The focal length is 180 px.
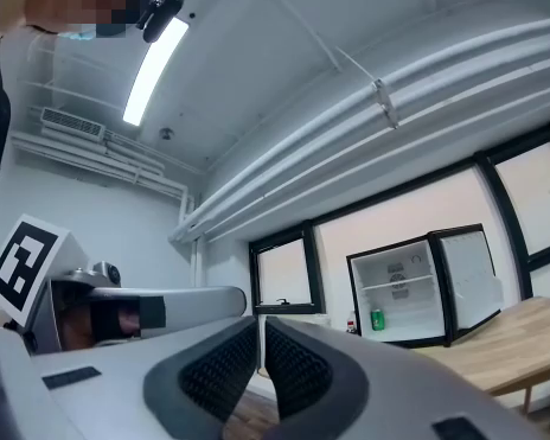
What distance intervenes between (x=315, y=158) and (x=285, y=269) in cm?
122.8

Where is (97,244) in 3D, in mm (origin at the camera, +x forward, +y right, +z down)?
(1639, -2216, 283)

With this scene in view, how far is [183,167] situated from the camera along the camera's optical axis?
2790 mm

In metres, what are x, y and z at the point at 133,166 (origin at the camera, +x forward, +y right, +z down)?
(2.035, -1.956, -0.774)

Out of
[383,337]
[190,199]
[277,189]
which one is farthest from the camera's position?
[190,199]

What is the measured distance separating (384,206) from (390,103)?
0.856m

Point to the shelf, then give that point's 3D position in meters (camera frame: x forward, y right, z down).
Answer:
(396, 284), at (0.828, 0.655, 0.333)

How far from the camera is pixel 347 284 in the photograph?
1.477 metres

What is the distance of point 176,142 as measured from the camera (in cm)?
244.1

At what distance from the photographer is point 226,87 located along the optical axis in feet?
5.996

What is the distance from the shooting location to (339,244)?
1.637m

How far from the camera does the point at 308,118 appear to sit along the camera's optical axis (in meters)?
1.688

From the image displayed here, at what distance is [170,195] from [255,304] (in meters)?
2.058

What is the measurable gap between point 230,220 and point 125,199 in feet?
5.346

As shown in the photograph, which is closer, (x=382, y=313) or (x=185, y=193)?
(x=382, y=313)

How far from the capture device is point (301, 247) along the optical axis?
74.08 inches

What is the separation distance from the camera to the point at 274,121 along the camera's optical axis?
206.4cm

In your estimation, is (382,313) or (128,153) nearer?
(382,313)
